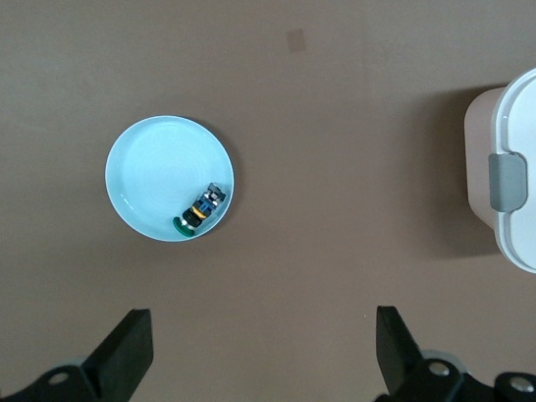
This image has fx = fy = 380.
> In the image from the wrist camera, what shift lines the gripper up on the plate at (164,161) in cm?
Left: 17.6 cm, up: 4.0 cm.
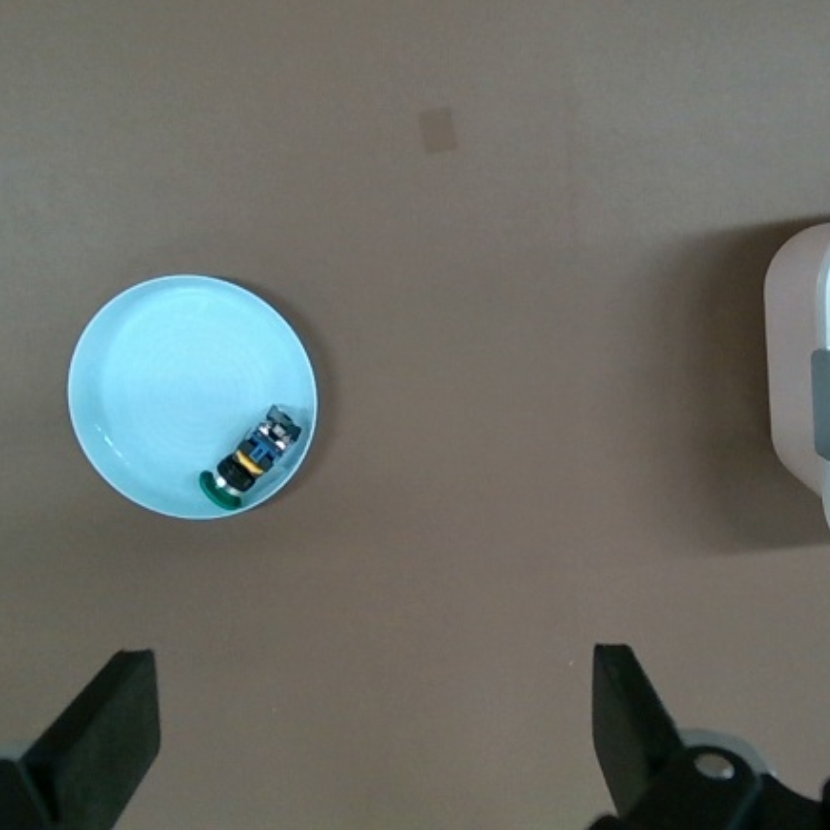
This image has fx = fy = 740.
> In the image from the wrist camera, what shift lines the gripper up on the plate at (181,364) in cm?
Left: 17.6 cm, up: 4.0 cm.
